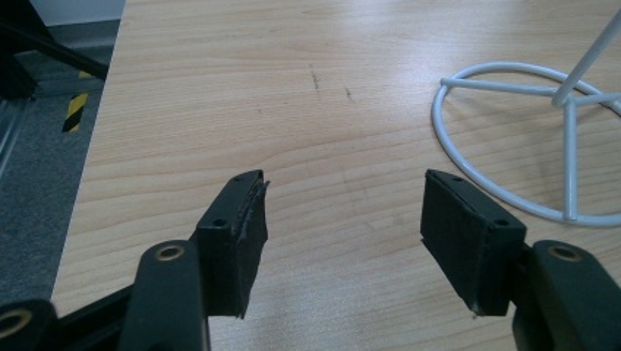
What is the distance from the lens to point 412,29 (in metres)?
0.273

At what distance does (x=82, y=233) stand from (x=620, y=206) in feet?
0.926

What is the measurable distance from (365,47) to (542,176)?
0.156m

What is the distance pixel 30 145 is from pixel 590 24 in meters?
1.386

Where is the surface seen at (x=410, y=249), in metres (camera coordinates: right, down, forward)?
(0.050, 0.037, 0.155)

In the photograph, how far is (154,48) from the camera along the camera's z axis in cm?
25.0

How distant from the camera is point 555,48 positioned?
0.259 metres

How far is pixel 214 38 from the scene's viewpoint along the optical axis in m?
0.260

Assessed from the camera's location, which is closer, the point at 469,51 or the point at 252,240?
the point at 252,240

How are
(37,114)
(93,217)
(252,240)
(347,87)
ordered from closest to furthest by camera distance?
(252,240) < (93,217) < (347,87) < (37,114)

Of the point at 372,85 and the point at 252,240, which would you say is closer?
the point at 252,240

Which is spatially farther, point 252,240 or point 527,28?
point 527,28

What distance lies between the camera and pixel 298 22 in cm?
27.6

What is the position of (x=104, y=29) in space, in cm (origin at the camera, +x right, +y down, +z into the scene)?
(-86.8, -61.7, 133.5)

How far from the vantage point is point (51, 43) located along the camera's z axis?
106.6 centimetres

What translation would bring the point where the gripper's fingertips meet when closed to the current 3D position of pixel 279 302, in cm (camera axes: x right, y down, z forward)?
(-2.4, 4.9, 2.7)

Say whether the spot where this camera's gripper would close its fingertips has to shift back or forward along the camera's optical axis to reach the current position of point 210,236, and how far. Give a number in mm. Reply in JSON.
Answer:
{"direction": "back", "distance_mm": 43}

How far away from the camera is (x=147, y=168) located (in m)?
0.181

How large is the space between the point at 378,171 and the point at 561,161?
112 millimetres

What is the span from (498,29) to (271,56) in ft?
0.656

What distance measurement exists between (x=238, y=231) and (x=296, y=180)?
10.6cm

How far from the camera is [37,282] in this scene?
776 millimetres

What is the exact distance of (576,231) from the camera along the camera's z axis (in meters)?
0.161

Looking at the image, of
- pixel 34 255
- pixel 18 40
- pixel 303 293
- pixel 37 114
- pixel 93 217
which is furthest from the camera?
pixel 37 114

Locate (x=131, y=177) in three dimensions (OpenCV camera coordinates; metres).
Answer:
(-0.100, 0.002, 0.178)

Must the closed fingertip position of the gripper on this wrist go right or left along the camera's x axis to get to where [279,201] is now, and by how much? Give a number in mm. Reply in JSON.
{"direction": "left", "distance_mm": 27}

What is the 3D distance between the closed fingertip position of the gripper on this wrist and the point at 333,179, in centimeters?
6.7
